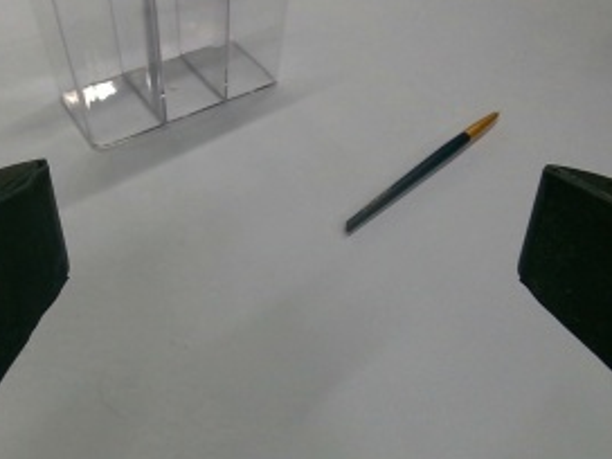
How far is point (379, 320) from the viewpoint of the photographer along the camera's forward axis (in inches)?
8.69

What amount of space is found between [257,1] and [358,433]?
0.216 metres

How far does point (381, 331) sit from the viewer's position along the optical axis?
21.8 centimetres

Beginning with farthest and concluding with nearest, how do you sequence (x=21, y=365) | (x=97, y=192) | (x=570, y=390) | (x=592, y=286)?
1. (x=97, y=192)
2. (x=570, y=390)
3. (x=21, y=365)
4. (x=592, y=286)

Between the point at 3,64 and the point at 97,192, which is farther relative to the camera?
the point at 3,64

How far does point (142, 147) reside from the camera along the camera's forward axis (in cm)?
26.6

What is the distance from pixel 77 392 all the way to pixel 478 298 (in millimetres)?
179

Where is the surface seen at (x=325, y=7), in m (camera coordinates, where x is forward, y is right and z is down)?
(0.387, 0.015, -0.175)

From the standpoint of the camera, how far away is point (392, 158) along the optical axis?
0.947 ft

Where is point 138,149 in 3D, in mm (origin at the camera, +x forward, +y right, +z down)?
(265, -93, -45)

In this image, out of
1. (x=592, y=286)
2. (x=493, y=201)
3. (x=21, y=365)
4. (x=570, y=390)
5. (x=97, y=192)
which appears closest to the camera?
(x=592, y=286)

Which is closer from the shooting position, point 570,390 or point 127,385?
point 127,385

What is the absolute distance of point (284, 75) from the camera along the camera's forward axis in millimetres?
325

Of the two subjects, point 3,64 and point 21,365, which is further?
point 3,64

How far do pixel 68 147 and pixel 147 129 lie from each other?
0.145 feet

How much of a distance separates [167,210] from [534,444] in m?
0.190

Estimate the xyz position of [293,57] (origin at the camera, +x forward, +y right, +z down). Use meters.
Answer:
(0.339, -0.009, -0.120)

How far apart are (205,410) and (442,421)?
0.093 meters

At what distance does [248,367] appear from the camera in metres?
0.198

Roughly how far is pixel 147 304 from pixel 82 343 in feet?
0.100

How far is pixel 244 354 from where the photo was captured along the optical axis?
201 millimetres

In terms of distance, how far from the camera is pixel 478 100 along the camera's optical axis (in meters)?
0.335

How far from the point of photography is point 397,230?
0.837 ft
